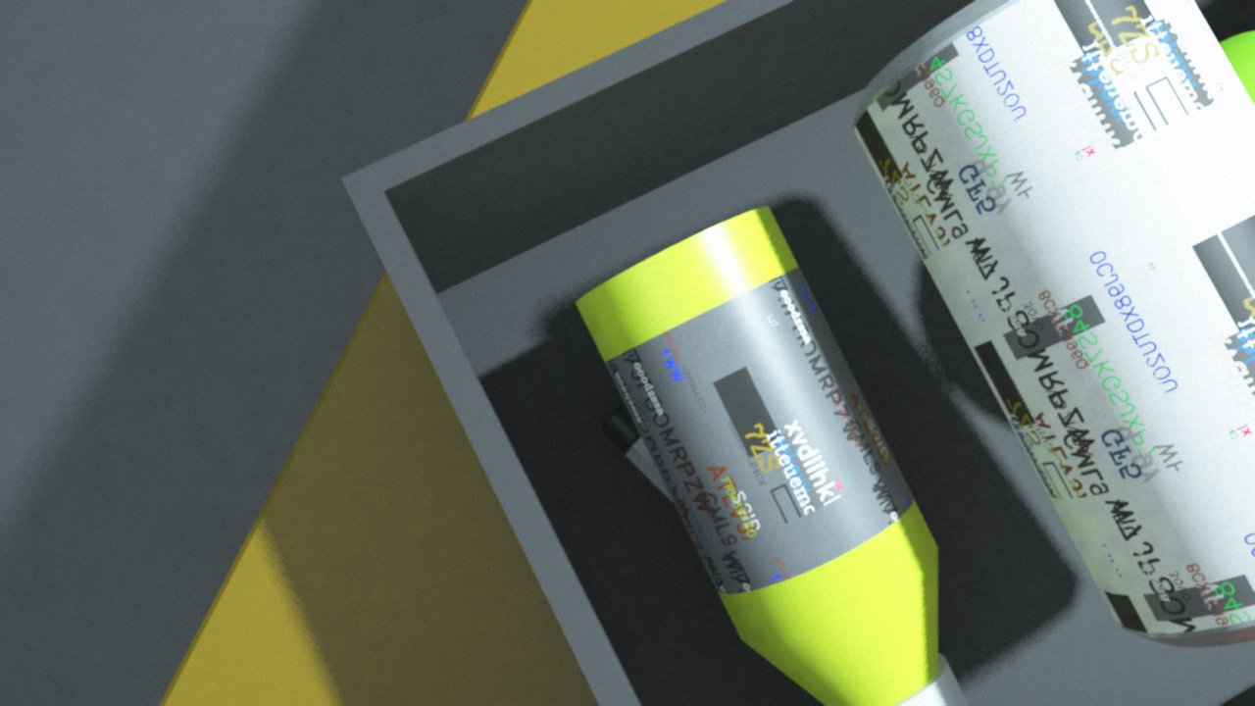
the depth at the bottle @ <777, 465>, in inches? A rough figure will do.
9
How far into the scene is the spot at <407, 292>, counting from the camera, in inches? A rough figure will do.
9
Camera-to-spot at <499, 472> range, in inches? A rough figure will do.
9
